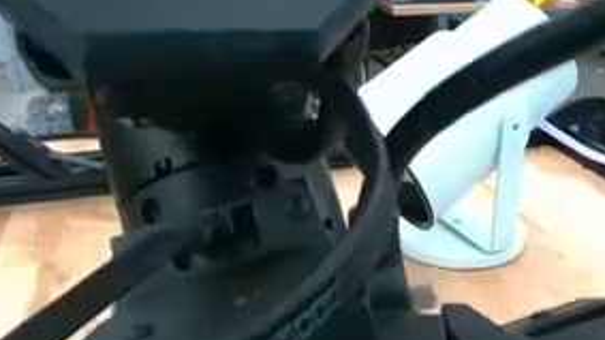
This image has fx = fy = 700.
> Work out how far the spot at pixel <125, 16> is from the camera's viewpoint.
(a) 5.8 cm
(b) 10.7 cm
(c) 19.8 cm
b
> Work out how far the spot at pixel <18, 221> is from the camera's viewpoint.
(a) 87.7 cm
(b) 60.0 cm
b
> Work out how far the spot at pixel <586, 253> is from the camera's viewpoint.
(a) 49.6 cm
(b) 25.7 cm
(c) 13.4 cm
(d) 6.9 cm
a
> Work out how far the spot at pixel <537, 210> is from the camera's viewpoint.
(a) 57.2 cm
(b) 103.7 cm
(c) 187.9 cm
a
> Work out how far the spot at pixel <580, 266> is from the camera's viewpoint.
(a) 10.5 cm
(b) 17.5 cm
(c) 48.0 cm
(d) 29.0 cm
c
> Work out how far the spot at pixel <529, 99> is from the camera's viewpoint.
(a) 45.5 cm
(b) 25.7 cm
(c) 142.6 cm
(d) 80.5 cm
a
